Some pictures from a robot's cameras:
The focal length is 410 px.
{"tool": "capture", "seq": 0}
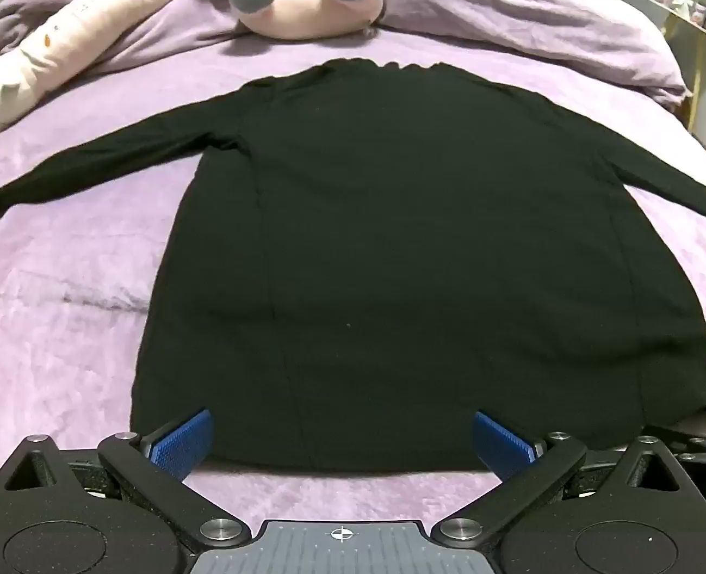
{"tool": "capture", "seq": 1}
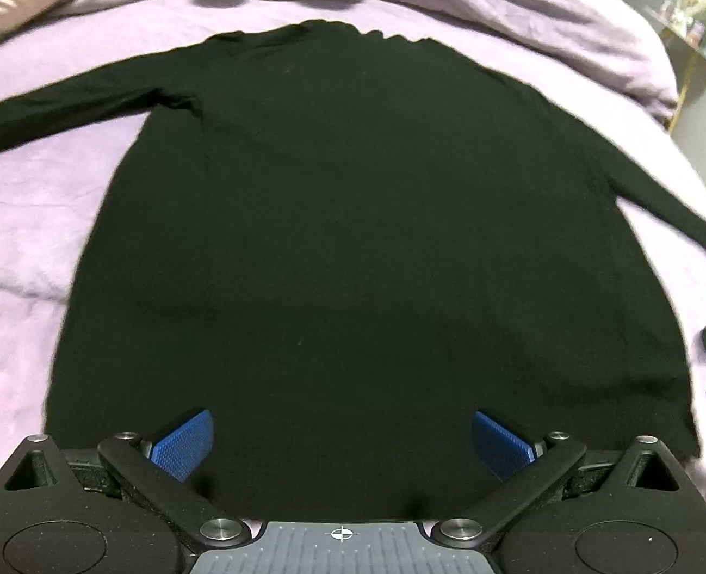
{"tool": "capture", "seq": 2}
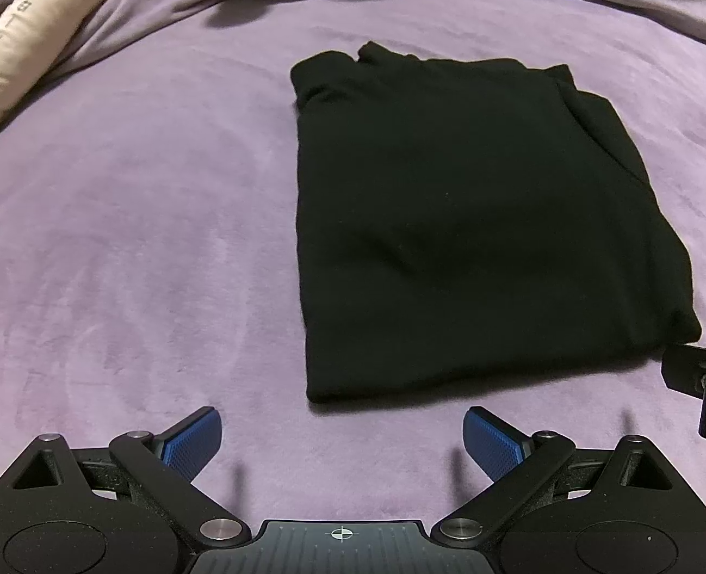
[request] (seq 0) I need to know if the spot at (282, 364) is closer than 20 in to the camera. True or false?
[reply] True.
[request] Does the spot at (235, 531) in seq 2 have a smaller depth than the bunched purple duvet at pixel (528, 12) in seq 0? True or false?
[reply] True.
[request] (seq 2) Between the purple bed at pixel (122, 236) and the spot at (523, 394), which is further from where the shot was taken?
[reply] The purple bed at pixel (122, 236).
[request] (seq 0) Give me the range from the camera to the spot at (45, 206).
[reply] Around 13.8 in.
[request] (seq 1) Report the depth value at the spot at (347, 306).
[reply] Around 9.3 in.
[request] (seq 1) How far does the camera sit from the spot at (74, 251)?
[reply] Around 8.8 in.
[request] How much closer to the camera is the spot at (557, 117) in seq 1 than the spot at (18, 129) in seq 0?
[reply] 3.0 in.
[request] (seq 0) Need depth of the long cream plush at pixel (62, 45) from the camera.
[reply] Around 20.1 in.
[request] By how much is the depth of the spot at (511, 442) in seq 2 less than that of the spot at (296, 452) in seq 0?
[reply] 4.6 in.
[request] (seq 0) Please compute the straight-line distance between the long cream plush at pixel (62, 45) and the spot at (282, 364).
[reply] Around 29.8 in.
